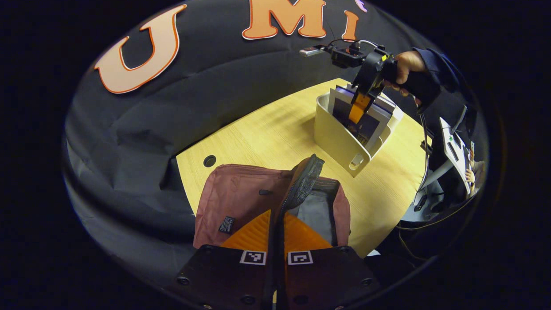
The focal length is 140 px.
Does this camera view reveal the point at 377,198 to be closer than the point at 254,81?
Yes

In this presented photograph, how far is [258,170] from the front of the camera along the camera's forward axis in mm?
370

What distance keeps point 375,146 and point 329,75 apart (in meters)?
0.633

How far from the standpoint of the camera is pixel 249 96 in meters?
0.535

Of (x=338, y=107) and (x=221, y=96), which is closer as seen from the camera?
(x=338, y=107)

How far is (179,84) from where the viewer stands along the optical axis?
31.0 centimetres

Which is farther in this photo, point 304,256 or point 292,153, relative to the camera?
point 292,153

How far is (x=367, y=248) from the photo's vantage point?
27.3 centimetres

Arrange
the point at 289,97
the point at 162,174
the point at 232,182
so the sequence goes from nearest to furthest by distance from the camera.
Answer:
the point at 232,182, the point at 162,174, the point at 289,97

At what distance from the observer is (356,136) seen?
354 mm

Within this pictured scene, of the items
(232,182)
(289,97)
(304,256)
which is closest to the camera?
(304,256)

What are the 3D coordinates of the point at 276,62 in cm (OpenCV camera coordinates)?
(0.6, -41.0, 44.6)

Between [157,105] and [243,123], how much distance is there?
1.279 ft

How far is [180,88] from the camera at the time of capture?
1.048 feet

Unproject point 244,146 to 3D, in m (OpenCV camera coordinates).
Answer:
(-0.123, -0.038, 0.543)

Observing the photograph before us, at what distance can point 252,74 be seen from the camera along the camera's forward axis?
1.445 feet

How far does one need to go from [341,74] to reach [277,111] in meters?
0.614

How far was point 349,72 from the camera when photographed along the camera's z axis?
794 mm

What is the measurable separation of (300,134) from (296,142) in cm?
5.2

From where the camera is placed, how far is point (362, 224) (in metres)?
0.325

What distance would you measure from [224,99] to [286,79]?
304 millimetres

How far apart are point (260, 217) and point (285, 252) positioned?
0.177 feet

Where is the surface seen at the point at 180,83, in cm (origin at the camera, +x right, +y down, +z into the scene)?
(-28.8, -25.1, 30.6)
